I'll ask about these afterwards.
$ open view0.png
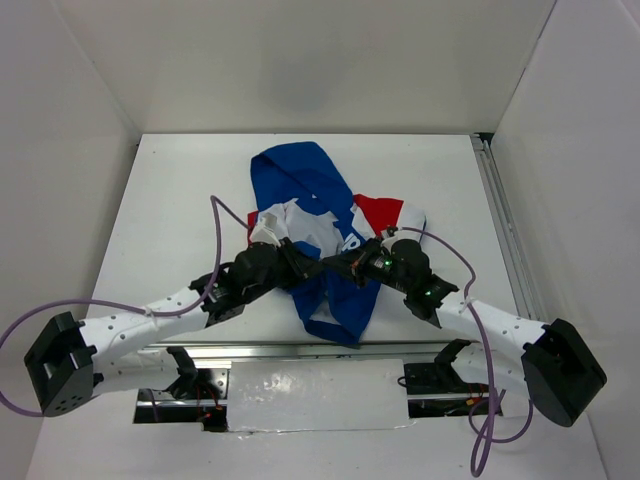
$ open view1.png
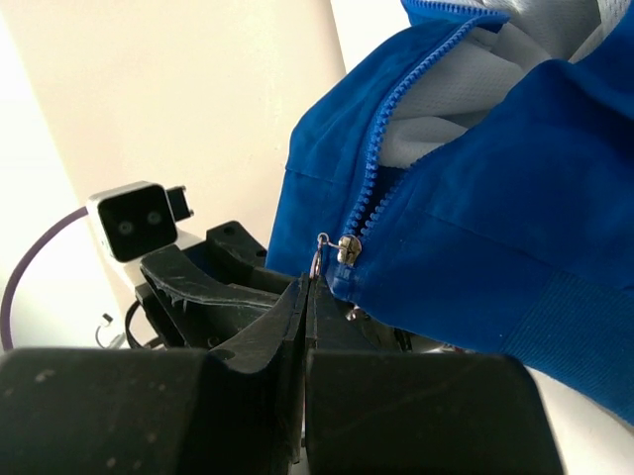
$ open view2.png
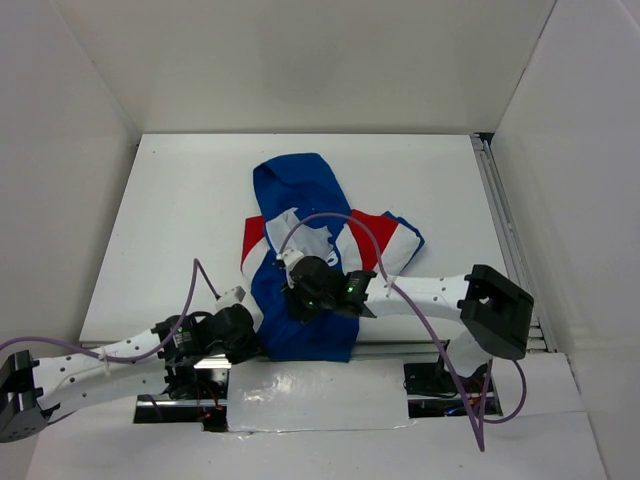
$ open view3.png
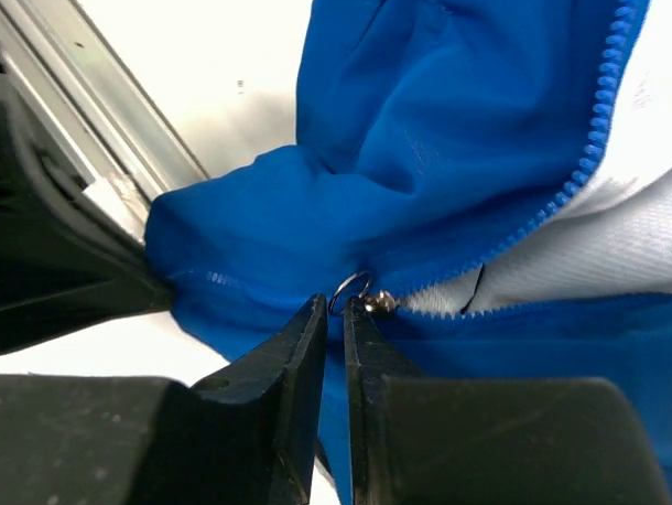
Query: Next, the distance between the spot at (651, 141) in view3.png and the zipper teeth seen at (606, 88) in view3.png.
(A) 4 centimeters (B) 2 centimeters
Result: (B)
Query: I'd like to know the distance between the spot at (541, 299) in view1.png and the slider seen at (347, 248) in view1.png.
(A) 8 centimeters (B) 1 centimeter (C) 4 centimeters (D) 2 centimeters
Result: (A)
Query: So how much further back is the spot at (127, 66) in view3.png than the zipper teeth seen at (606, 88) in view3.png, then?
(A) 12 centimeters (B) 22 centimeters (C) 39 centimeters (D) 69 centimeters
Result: (A)
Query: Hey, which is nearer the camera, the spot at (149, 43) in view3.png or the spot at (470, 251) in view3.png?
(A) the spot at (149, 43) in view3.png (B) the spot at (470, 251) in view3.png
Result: (B)
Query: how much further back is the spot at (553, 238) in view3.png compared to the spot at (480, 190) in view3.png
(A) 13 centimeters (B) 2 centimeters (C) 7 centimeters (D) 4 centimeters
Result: (B)
